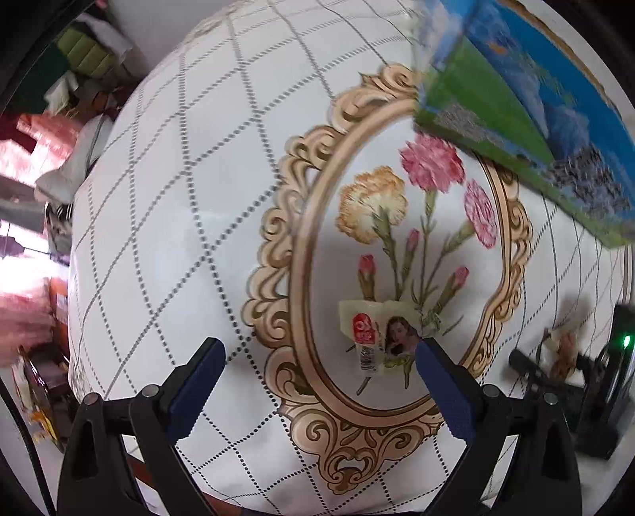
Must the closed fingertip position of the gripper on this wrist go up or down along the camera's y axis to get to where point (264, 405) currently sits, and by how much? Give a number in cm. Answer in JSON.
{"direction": "down", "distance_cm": 5.8}

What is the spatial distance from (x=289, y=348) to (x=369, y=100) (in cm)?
17.7

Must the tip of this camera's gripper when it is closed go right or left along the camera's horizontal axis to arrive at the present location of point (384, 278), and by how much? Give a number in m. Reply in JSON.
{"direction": "right", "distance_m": 0.039}

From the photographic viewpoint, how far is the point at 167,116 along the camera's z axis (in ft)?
0.458

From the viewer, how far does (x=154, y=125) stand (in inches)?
5.50

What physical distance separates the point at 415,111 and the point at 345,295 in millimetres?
129

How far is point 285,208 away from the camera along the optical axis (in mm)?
141

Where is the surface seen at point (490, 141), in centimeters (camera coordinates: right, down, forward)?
(11.3, -8.4, 11.5)

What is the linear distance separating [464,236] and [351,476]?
205mm

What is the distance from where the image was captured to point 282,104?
0.141 m

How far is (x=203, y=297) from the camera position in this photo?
0.460 feet

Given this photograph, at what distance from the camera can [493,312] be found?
13.9 cm

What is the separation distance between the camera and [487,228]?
5.45 inches

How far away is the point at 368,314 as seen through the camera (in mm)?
137

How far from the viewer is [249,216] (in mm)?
141

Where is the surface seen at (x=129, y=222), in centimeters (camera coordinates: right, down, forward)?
(-14.0, -3.5, 13.8)

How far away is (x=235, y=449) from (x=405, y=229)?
202 millimetres

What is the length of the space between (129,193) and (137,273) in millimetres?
63

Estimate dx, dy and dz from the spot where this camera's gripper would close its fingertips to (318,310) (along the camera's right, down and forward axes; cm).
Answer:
(0.0, -1.1, 1.3)

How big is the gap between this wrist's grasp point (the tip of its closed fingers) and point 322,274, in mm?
34

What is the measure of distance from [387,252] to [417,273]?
0.89 inches

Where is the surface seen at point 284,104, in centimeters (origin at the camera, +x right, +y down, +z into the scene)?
(-2.4, -11.5, 14.1)
